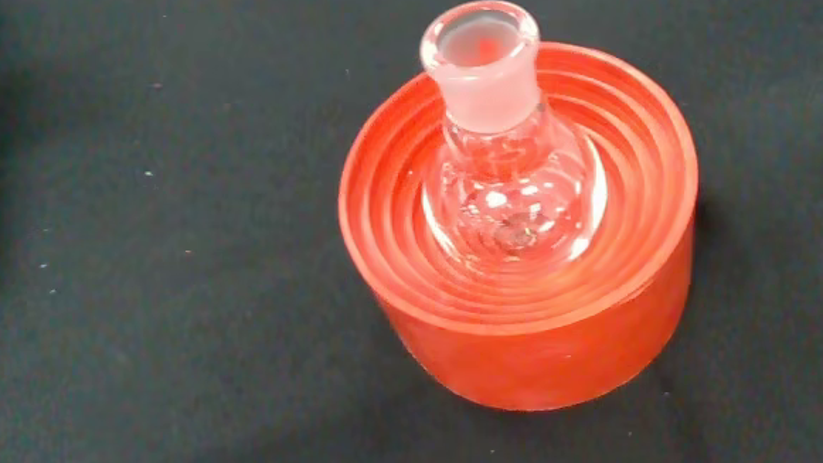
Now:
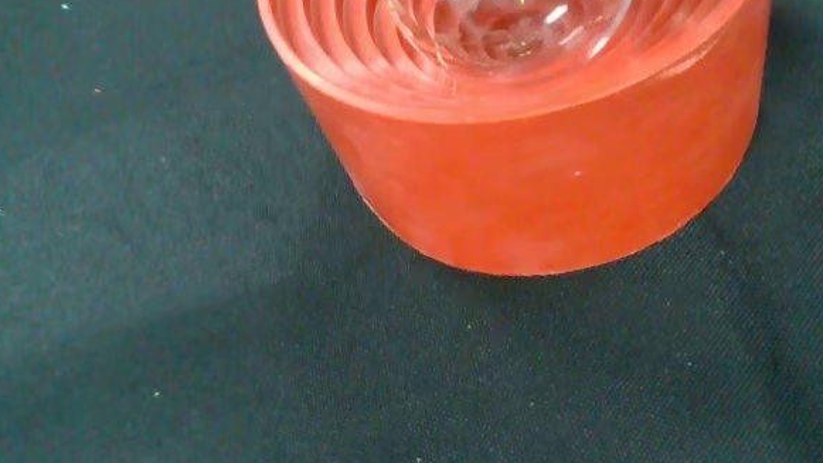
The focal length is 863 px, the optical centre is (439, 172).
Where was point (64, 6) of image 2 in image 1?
[148, 173]
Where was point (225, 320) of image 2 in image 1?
[312, 447]
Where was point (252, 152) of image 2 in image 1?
[318, 308]
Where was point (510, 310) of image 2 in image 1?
[520, 439]
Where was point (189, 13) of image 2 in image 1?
[255, 185]
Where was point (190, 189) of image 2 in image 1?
[273, 338]
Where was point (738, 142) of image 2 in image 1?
[675, 314]
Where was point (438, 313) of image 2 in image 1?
[469, 441]
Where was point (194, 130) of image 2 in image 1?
[271, 289]
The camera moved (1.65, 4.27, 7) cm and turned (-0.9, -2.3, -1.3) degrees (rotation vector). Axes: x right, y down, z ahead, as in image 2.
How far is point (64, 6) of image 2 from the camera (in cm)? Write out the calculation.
Match in image 1: (148, 173)
Lens distortion: small
Without the rotation = (148, 173) rotated by (0.9, 2.3, 1.3) degrees = (186, 153)
Shift in y = 153 - 6 = 147 px
Pixels from centre = 153 - 172 = -19 px
Depth = (focal length × move down - pixels from centre × move ahead) / shift = (863 × 4.27 - (-19) × 7) / 147 = (3685.01 - (-133)) / 147 = 3818.01 / 147 = 26.0 cm
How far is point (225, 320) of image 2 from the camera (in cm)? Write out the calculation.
Match in image 1: (312, 447)
Lens distortion: small
Without the rotation = (312, 447) rotated by (0.9, 2.3, 1.3) degrees = (342, 428)
Shift in x = 342 - 225 = 117 px
Pixels from centre = 342 - 439 = -97 px
Depth = (focal length × move right - pixels from centre × move ahead) / shift = (863 × 1.65 - (-97) × 7) / 117 = (1423.95 - (-679)) / 117 = 2102.95 / 117 = 18.0 cm
